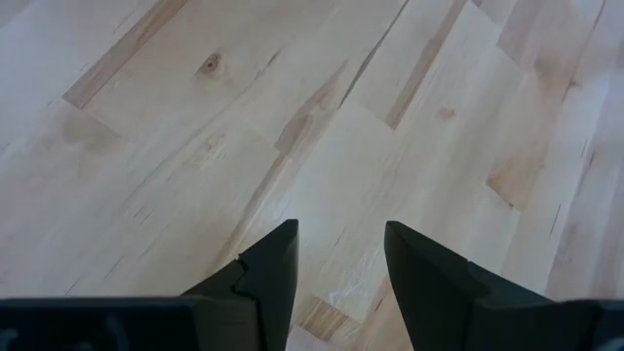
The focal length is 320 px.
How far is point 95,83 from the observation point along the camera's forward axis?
0.588 ft

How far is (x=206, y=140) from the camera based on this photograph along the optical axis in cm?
19.4

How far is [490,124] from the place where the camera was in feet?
0.887

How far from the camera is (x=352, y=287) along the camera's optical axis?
211 millimetres

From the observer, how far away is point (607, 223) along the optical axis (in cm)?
29.9

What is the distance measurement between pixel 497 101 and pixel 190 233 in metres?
0.271

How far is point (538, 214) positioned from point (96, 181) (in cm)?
33.3

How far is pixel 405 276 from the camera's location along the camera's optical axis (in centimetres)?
8.7

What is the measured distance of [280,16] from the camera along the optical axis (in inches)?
8.77

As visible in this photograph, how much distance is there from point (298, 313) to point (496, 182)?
194 mm

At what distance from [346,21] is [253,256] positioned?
0.714 feet

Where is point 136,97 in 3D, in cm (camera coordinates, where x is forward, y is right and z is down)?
(18.5, -10.5, -4.8)

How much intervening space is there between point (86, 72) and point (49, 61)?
0.018m

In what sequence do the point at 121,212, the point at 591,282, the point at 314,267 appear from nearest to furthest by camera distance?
the point at 121,212 < the point at 314,267 < the point at 591,282

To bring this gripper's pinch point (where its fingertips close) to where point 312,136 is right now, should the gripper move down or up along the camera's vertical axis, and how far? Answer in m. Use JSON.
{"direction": "up", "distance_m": 0.049}

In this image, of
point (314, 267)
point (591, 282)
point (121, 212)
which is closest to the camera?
point (121, 212)

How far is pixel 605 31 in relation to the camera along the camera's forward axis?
13.70 inches

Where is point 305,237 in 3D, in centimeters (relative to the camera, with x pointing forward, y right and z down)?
(20.6, -0.6, 3.7)

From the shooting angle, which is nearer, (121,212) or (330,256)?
(121,212)

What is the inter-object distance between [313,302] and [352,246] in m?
0.045

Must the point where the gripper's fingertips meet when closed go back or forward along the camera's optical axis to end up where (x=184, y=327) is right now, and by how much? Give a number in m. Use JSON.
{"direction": "back", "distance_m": 0.074}

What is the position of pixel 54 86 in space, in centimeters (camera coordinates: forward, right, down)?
(17.3, -14.4, -5.2)

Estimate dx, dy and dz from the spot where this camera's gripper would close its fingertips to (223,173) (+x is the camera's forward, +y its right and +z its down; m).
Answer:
(0.085, -0.066, -0.023)

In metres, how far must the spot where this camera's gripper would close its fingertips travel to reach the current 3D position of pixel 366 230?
0.114

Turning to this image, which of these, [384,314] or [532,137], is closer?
[384,314]

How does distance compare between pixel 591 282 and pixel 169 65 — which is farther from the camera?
pixel 591 282

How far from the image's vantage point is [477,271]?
0.069 metres
